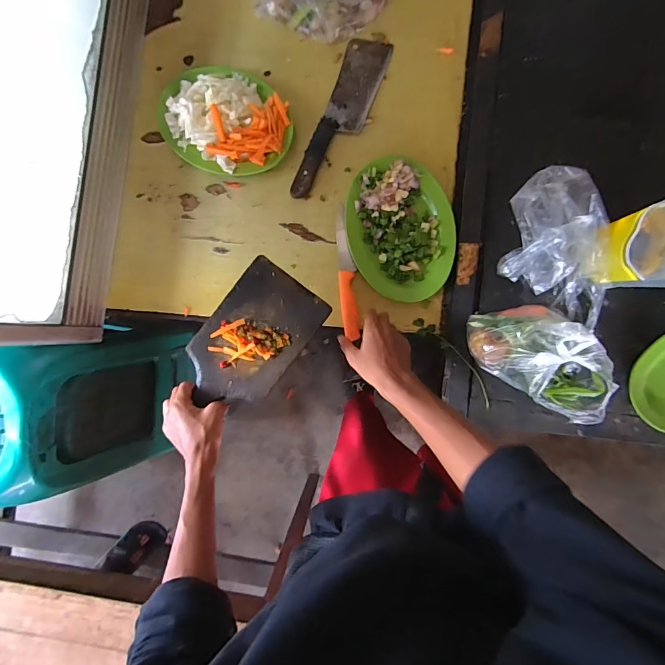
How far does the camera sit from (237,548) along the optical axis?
58.02 inches

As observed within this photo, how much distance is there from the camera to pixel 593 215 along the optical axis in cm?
57.3

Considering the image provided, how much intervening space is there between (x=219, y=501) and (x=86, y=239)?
4.195 feet

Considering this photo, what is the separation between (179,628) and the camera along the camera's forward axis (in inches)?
14.29

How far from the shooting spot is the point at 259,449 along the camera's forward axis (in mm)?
1556

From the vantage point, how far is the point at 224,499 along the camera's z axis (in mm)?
1593

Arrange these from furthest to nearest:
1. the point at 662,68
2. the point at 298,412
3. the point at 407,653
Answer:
the point at 298,412 → the point at 662,68 → the point at 407,653

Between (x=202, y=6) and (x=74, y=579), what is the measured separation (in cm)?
113.2

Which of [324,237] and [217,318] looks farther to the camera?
[324,237]

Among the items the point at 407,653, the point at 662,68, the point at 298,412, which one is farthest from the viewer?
the point at 298,412

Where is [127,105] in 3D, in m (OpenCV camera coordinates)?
(-0.379, -0.420, 0.713)

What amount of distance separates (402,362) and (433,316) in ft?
0.513

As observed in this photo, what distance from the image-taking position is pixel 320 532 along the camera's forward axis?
1.631 ft

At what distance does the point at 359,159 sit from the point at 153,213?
395 mm

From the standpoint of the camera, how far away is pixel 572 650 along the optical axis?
20.5 cm

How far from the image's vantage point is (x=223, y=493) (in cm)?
159.6

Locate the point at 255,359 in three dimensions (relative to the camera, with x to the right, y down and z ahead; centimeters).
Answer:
(-11.4, 4.0, 56.7)

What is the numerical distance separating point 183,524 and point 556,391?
1.879ft

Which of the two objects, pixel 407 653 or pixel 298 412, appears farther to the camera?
pixel 298 412

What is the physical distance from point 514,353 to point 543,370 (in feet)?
0.151

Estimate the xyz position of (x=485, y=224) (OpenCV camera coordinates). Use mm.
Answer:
(260, -183, 654)

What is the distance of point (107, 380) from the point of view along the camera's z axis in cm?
79.1
